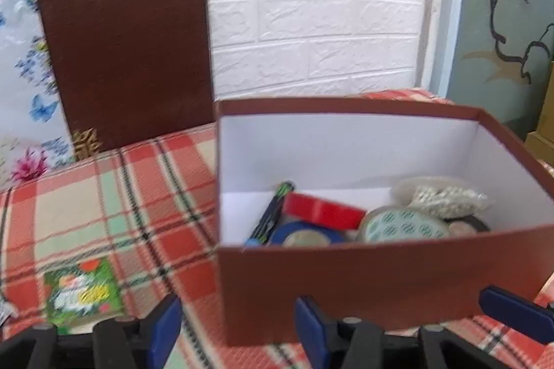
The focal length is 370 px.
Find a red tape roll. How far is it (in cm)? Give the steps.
Pixel: (323, 209)
Edges: (284, 202), (360, 223)
Span in the image = sqrt((360 - 284)**2 + (223 - 202)**2) = 79 px
True span ~ 6.4 cm
Distance = focal length * true span / span in the image = 370 * 6.4 / 79 = 30.0 cm
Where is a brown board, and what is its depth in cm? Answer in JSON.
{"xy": [128, 54], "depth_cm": 41.0}
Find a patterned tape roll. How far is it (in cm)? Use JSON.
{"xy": [403, 224], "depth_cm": 28.5}
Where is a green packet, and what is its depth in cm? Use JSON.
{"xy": [82, 297], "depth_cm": 25.9}
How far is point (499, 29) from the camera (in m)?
0.704
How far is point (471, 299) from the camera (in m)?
0.226
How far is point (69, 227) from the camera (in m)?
0.346
